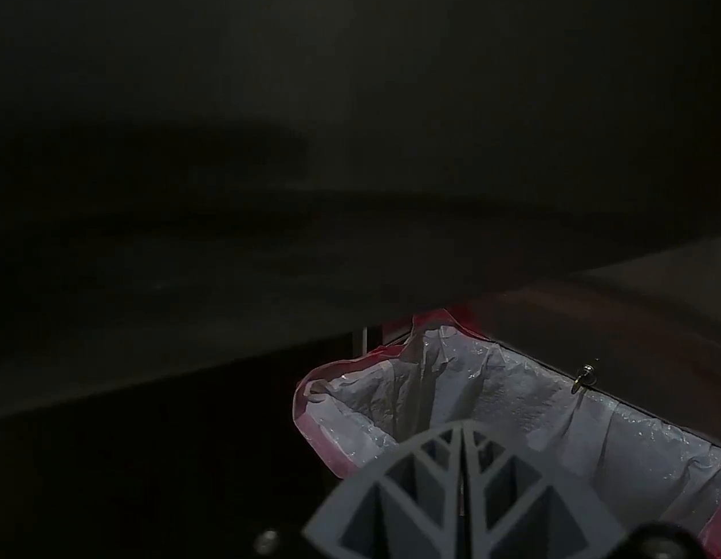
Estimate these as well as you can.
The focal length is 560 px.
the pink-edged bag at (531, 413) depth value = 0.556 m.
the surface at (682, 344) depth value = 0.440 m.
the surface at (693, 355) depth value = 0.436 m.
the surface at (622, 481) depth value = 0.489 m.
the surface at (383, 408) depth value = 0.566 m.
the surface at (682, 414) depth value = 0.454 m.
